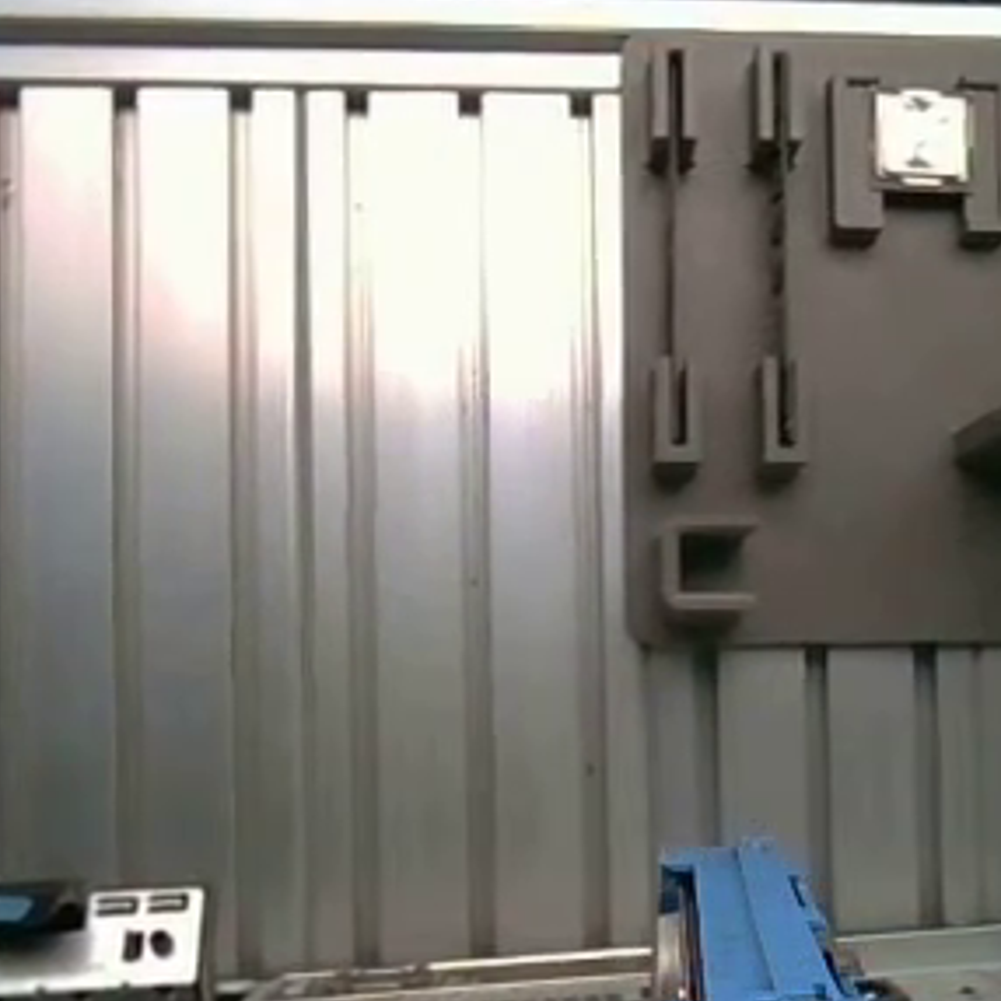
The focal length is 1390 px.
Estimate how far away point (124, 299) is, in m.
0.48
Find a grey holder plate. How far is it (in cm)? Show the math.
Location: (918, 369)
Edge pixels: (925, 43), (925, 642)
Apparent span = 642 - 43 = 599 px
Physical span: about 21.4 cm
Depth = focal length * physical span / apparent span = 1390 * 21.4 / 599 = 49.7 cm
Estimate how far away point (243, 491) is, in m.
0.48
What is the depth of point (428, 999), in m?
0.42
